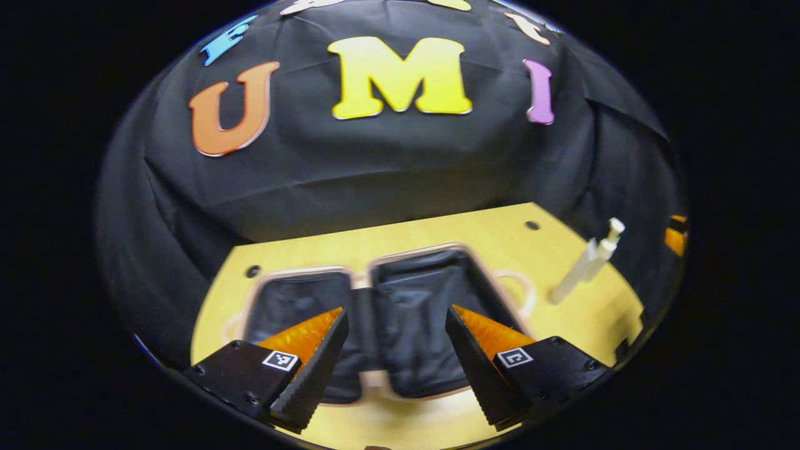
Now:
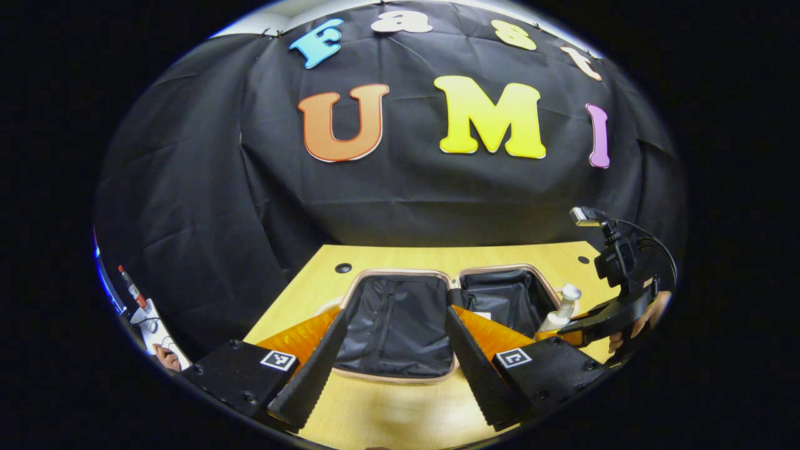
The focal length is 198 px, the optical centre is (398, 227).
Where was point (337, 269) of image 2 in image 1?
[248, 272]
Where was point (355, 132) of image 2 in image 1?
[240, 118]
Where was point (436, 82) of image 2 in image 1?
[331, 46]
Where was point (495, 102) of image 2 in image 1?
[403, 58]
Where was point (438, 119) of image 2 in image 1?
[331, 84]
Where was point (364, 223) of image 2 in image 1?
[266, 216]
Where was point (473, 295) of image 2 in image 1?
[392, 289]
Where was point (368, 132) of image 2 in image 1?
[253, 115]
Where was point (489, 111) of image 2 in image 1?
[396, 68]
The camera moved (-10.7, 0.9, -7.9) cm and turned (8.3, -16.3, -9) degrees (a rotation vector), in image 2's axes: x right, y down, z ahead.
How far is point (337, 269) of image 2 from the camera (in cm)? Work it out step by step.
Same point in image 1: (248, 272)
Lens distortion: too large to triangulate
Depth ≈ 54.6 cm
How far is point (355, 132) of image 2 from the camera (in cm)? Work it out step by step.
Same point in image 1: (240, 118)
Lens distortion: too large to triangulate
Depth ≈ 51.0 cm
